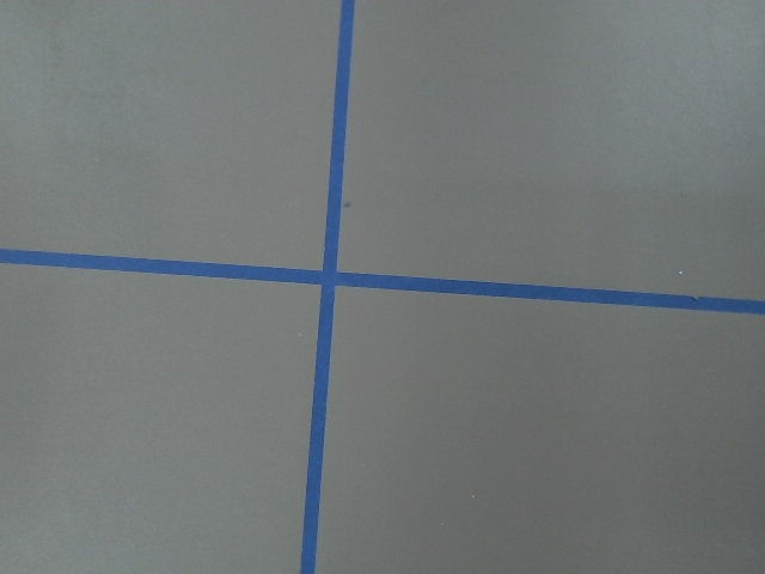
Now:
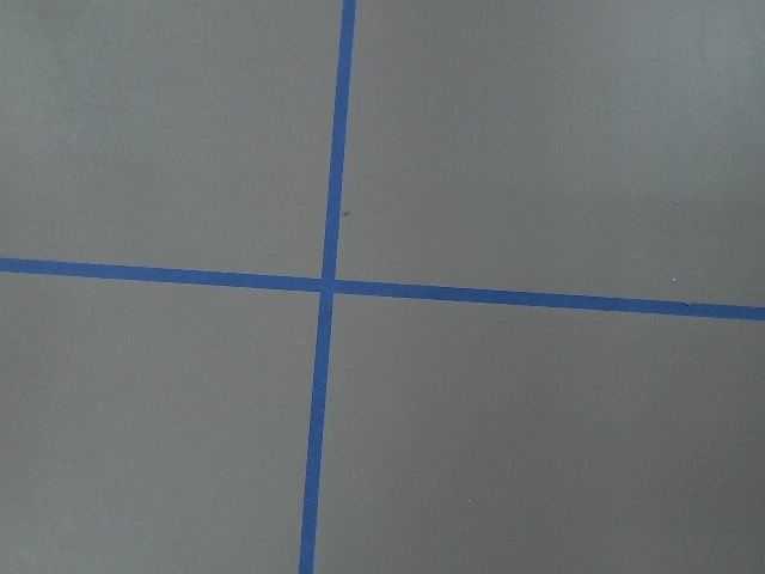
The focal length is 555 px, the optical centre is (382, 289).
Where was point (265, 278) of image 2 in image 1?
[266, 270]
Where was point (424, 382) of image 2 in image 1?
[427, 375]
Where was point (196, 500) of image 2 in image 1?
[196, 494]
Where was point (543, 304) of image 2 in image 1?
[547, 297]
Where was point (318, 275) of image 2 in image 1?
[319, 267]
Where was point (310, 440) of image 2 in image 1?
[311, 434]
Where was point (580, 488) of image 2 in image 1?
[584, 482]
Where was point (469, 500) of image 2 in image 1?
[471, 494]
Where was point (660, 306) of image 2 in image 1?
[666, 299]
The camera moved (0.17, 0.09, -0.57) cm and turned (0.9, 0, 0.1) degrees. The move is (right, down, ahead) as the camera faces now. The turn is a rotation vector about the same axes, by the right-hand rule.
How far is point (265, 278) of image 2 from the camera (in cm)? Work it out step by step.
Match in image 1: (266, 270)
Lens distortion: small
Without the rotation = (266, 270) rotated by (-0.9, 0, -0.1) degrees = (266, 279)
Parallax in x = 266 - 265 = 1 px, too small to triangulate
Depth by eye ≈ 41.3 cm
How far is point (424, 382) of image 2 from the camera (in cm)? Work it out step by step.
Match in image 1: (427, 375)
Lens distortion: small
Without the rotation = (427, 375) rotated by (-0.9, 0, -0.1) degrees = (427, 384)
Parallax in x = 427 - 424 = 3 px, too small to triangulate
Depth by eye ≈ 40.7 cm
